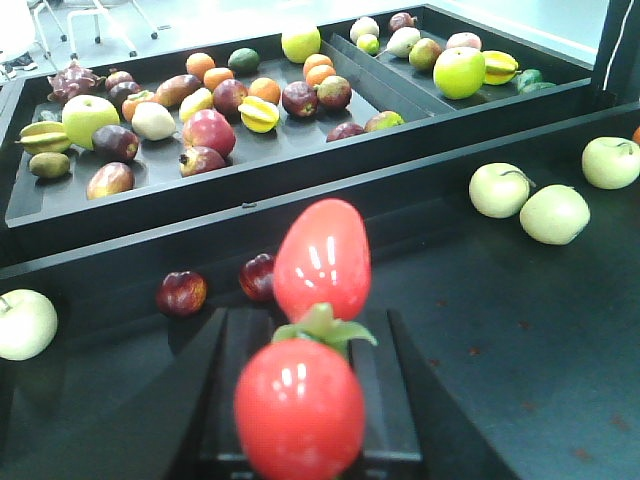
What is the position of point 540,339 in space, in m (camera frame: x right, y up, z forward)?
(0.265, -0.138, 0.562)

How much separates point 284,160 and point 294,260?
0.69 metres

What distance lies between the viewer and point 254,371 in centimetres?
8.8

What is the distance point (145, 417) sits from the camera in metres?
0.08

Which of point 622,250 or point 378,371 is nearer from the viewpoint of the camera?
point 378,371

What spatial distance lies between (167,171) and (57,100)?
43.2 centimetres

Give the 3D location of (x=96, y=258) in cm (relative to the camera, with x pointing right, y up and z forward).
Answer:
(-28.1, -5.4, 66.0)

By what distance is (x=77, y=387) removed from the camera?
56.9 cm

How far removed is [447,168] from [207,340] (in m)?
0.72

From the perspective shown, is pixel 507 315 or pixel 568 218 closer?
pixel 507 315

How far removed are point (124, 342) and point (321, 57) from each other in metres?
0.84

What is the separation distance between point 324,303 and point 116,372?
1.789 feet

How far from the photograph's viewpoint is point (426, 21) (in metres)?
1.50

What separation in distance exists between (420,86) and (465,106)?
0.15 meters

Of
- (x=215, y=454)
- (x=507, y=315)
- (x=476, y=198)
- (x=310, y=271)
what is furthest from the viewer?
(x=476, y=198)

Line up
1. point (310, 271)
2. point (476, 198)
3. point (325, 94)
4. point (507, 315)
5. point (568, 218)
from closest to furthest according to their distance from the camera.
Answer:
point (310, 271) < point (507, 315) < point (568, 218) < point (476, 198) < point (325, 94)

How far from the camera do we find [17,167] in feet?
3.29

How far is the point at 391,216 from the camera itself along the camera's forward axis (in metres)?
0.78

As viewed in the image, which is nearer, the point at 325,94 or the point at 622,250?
the point at 622,250

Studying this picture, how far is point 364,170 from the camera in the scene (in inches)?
34.21

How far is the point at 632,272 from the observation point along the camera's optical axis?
63.2 cm

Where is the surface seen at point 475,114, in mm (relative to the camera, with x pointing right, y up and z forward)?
(302, 186, 885)

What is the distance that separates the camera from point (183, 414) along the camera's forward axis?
0.08m
